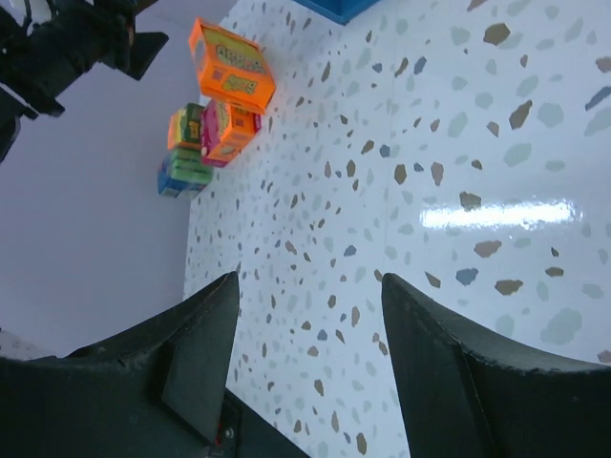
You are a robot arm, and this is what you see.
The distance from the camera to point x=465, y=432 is 69 mm.
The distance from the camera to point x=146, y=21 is 817 mm.
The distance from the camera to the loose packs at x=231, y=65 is 513 mm.
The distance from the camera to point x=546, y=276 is 238 mm.
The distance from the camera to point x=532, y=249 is 247 mm.
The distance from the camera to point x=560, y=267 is 232 mm.
